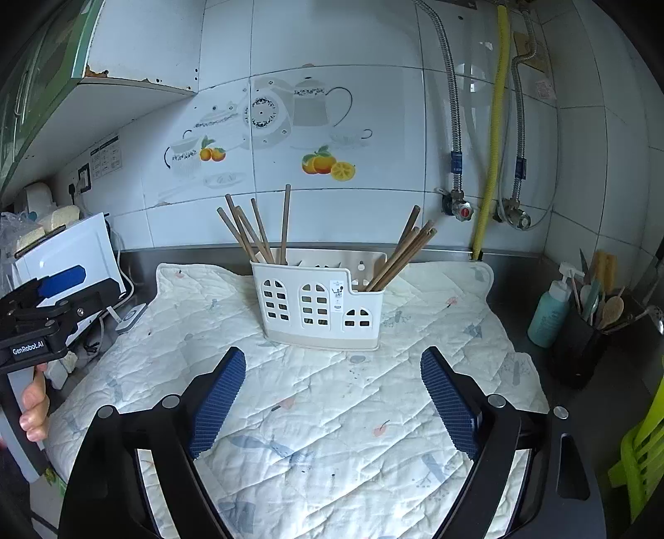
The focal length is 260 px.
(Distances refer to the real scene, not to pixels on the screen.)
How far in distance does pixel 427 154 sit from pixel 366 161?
0.117m

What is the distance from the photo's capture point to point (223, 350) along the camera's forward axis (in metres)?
0.393

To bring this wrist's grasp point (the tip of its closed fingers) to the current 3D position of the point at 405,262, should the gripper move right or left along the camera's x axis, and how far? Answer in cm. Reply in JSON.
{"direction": "right", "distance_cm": 8.8}

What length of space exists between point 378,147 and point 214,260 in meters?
0.417

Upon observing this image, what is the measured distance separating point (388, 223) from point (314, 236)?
0.150 m

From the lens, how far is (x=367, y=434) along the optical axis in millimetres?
260

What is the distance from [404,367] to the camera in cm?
35.3

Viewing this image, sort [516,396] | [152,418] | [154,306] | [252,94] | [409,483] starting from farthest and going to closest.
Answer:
[154,306]
[252,94]
[516,396]
[409,483]
[152,418]

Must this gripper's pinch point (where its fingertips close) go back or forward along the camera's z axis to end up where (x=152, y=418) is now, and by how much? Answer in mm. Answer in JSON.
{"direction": "back", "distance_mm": 70}

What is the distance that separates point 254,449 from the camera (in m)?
0.240

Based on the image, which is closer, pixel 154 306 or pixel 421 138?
pixel 421 138

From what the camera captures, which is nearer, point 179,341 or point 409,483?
point 409,483

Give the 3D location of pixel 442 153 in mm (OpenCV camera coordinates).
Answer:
(209, -241, 402)

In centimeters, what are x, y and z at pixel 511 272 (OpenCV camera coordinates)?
(39.7, -2.1, 46.1)

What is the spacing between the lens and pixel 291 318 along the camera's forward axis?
0.386 m

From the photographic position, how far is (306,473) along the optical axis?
0.708ft

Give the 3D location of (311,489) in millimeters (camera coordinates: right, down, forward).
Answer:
(-20, 214, 198)

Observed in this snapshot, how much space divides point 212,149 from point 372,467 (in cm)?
60.1

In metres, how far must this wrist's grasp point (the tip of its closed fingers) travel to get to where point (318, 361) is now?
0.260

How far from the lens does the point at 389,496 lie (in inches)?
7.27

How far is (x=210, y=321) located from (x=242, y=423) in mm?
251

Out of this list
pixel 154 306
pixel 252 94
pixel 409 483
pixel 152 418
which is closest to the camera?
pixel 152 418

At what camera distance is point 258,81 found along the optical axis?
0.367 metres

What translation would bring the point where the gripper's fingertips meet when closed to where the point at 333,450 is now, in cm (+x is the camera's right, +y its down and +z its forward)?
(0.1, 15.3, 11.2)

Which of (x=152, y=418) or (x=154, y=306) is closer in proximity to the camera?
(x=152, y=418)

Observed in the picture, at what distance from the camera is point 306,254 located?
0.400 metres

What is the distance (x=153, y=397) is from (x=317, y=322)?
28.6 centimetres
